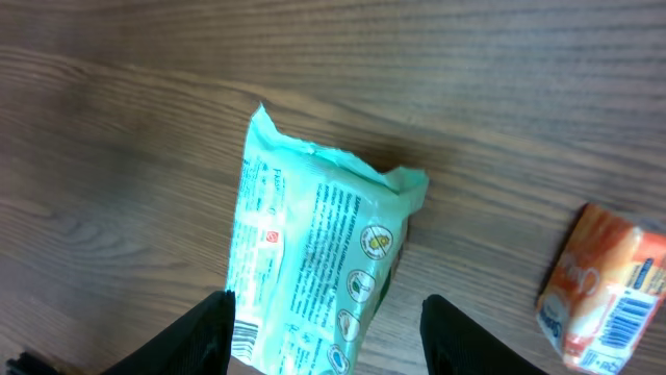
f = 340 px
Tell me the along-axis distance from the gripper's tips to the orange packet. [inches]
1.8 in.
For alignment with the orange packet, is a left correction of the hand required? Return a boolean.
False
